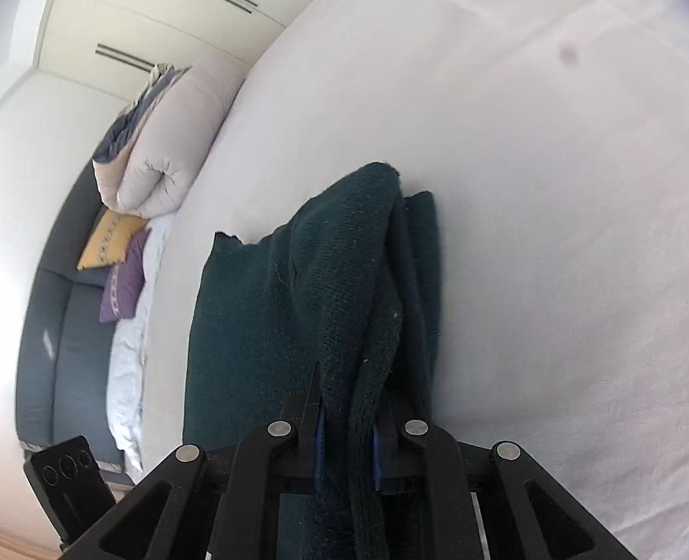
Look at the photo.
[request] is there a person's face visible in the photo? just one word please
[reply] no
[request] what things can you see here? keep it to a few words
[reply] green cloth, black gripper, white sheet, cushions, rolled bedding
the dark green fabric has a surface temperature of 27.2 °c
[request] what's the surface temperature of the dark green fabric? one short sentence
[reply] the dark green fabric's surface is at 27.2 °c.
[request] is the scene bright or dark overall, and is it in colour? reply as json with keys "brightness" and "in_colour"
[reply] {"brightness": "bright", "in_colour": true}
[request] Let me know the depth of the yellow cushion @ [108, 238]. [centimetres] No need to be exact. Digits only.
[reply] 102
